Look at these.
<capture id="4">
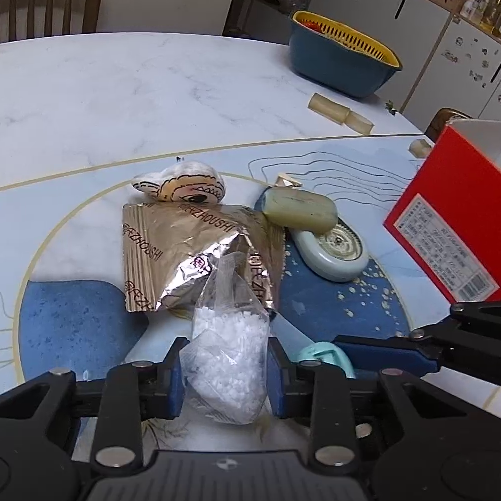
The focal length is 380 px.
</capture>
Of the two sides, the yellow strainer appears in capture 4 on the right.
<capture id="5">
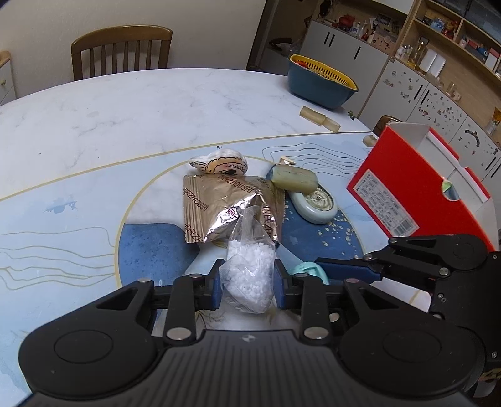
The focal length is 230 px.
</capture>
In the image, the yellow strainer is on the right.
